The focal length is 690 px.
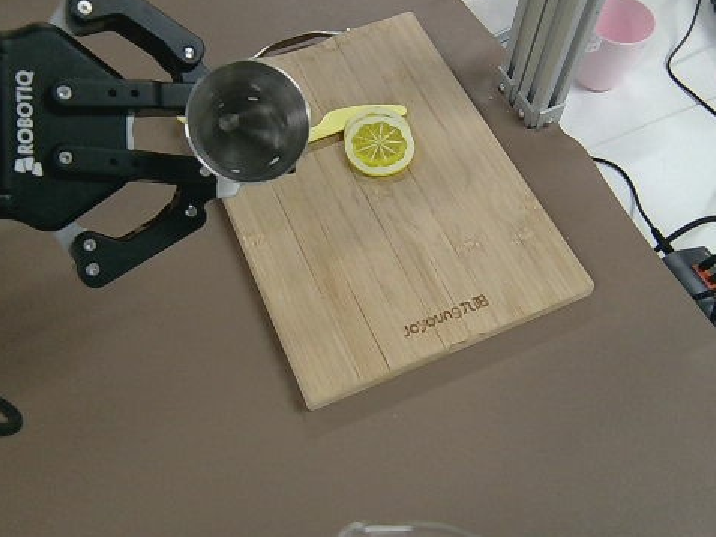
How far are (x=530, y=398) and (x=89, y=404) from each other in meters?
0.322

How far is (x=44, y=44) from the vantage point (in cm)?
27.4

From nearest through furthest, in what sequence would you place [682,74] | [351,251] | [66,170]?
1. [66,170]
2. [351,251]
3. [682,74]

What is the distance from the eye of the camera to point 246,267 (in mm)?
561

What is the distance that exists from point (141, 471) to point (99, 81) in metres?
0.302

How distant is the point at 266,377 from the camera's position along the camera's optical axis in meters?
0.517

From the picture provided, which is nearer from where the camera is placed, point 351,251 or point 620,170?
point 351,251

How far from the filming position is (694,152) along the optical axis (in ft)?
2.454

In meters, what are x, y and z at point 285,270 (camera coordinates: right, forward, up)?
(-0.056, 0.541, -0.002)

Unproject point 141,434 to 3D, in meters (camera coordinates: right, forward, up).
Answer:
(-0.154, 0.496, -0.118)

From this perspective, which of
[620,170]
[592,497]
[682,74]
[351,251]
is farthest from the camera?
[682,74]

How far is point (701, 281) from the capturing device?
63.7 cm

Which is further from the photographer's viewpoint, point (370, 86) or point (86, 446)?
point (370, 86)

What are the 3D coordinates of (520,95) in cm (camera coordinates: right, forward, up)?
(14.4, 61.2, 15.4)

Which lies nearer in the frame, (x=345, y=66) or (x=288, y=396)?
(x=288, y=396)

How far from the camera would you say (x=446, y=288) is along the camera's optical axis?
533 mm

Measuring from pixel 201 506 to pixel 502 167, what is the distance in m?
0.355

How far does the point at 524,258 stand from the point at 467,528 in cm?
20.6

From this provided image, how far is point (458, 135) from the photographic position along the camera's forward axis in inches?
23.75

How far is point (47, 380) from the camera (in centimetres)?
51.4

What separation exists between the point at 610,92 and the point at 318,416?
0.526 m

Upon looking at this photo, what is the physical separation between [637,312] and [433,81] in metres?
0.270

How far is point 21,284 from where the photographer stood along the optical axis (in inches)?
21.69
